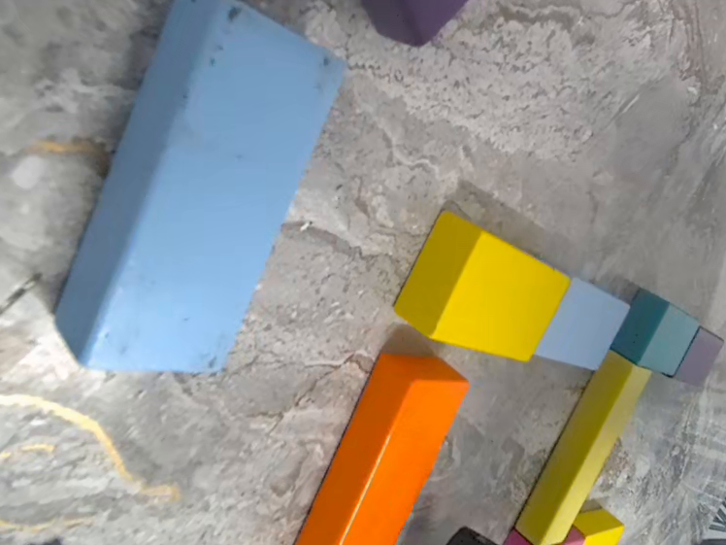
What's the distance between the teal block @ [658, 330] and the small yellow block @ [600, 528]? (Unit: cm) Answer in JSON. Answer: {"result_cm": 13.3}
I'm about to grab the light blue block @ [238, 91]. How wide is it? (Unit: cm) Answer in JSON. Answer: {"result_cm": 3.0}
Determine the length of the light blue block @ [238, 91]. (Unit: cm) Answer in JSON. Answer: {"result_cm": 6.0}
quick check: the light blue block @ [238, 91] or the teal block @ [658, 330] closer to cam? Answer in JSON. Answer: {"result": "light blue block"}
